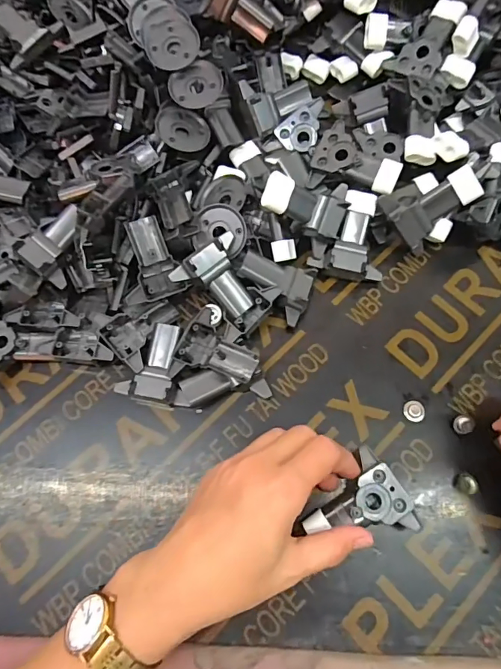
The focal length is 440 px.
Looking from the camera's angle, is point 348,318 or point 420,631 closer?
point 420,631

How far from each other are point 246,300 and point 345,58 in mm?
252

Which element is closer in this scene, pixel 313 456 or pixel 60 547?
pixel 313 456

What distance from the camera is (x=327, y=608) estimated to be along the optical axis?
0.28m

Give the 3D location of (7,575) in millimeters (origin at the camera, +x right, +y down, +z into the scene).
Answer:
(-159, 157, 288)

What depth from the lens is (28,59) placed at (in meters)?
0.38

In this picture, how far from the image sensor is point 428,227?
1.111ft

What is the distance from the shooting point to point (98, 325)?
1.084ft

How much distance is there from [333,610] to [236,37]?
0.45 meters

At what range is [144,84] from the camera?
0.36 metres

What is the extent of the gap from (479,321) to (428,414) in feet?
0.28

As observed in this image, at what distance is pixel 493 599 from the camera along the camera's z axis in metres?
0.28

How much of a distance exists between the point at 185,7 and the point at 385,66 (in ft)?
0.56

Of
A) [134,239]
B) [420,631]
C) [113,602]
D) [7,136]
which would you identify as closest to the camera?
[113,602]

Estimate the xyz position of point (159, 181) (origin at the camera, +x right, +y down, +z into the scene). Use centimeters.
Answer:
(-7.4, -12.4, 35.8)

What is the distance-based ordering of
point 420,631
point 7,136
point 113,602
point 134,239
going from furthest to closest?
point 7,136
point 134,239
point 420,631
point 113,602

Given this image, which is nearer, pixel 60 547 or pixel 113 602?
pixel 113 602

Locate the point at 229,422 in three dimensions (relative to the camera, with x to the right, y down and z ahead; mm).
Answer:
(-16, 64, 321)

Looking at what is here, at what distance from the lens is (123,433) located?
32.0cm

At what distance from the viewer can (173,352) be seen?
0.32 m

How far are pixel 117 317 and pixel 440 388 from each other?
244mm

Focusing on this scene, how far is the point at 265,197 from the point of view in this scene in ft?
1.03

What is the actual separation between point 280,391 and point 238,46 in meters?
0.30
